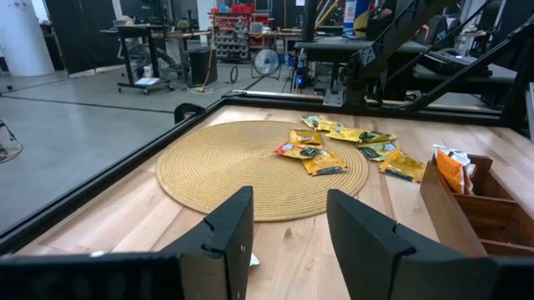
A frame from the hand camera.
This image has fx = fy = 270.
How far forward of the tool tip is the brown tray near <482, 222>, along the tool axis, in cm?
16.6 centimetres
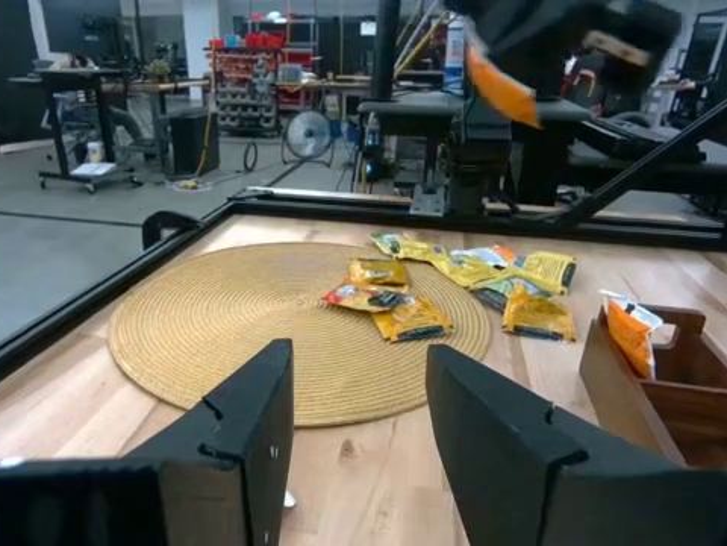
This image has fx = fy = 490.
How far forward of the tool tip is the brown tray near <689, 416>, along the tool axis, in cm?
17.0 centimetres
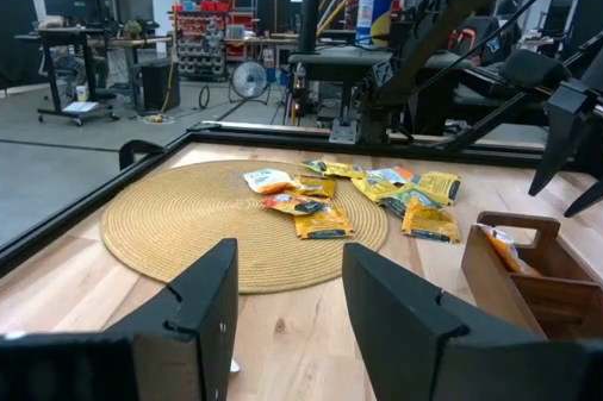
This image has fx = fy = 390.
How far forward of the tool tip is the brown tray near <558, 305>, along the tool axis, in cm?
16.9 centimetres
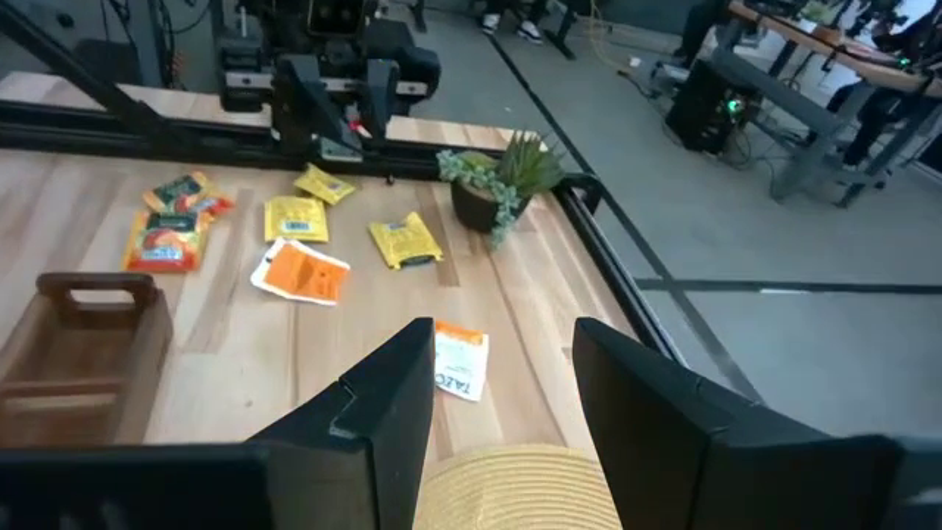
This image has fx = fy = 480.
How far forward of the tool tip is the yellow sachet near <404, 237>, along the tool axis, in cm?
42.0 centimetres
